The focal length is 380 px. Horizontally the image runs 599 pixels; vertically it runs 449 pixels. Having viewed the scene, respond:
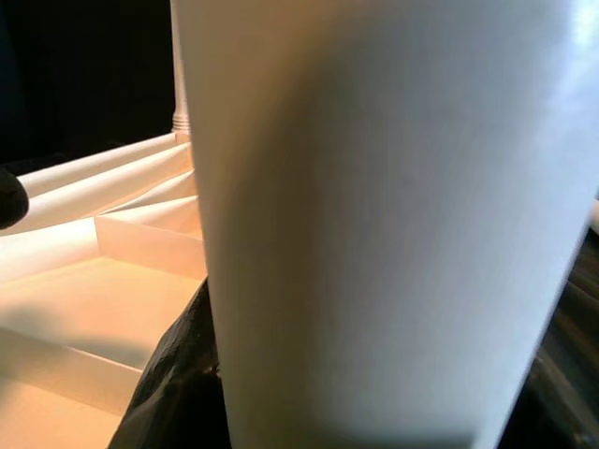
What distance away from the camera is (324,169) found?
0.152ft

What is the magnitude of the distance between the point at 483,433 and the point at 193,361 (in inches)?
1.84

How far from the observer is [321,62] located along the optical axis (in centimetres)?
4.2

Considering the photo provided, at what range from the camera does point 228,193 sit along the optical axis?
0.052 metres

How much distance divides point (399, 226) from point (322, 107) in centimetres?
1.8

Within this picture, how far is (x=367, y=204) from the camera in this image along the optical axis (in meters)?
0.047

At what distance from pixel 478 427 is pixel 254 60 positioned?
0.061 m

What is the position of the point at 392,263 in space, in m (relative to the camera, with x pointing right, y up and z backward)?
(0.012, -0.006, -0.050)

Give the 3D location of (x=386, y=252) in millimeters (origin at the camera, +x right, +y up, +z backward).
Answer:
(11, -4, -50)

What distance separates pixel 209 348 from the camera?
6.3cm

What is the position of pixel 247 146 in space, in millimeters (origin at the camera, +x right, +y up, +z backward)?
(-7, 10, -48)

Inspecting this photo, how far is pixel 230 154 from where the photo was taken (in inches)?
1.97

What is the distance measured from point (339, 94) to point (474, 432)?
0.053 metres

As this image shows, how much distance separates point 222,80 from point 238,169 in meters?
0.011

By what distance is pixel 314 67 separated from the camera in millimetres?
42

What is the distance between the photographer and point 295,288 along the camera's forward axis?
53 millimetres

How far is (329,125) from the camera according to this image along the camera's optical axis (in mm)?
44
